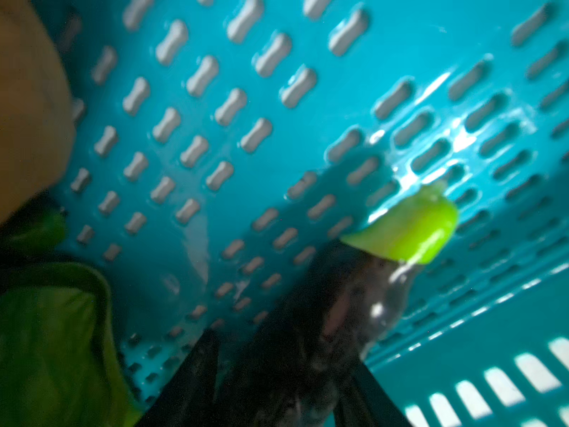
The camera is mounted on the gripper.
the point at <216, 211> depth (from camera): 74mm
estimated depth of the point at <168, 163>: 67mm
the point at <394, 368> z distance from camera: 108mm
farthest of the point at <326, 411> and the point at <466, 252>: The point at <466, 252>
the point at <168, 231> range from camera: 77mm
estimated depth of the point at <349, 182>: 72mm
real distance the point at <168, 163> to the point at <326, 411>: 75mm
